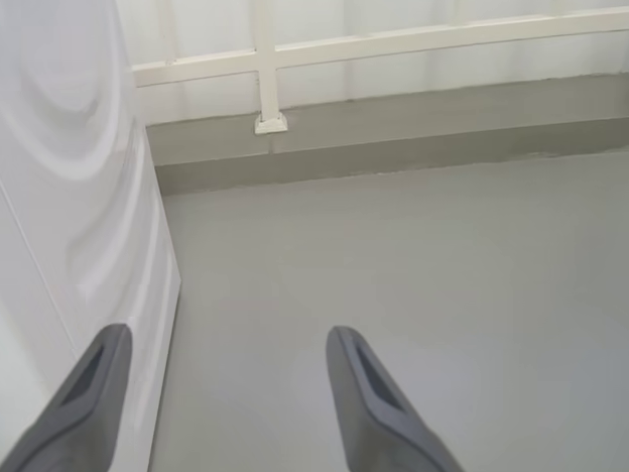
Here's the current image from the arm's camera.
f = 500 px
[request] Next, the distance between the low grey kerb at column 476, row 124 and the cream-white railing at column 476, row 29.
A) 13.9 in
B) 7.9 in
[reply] B
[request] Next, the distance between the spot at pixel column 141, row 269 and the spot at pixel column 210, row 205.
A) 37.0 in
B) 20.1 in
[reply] B
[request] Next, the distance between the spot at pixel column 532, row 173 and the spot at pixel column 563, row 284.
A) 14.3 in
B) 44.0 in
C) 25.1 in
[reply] A
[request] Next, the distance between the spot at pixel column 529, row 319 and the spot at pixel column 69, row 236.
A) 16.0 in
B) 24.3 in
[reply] B
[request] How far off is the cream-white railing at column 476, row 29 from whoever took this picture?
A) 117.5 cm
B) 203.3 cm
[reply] A
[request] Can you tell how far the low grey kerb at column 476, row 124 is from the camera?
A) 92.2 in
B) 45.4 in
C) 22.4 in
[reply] B
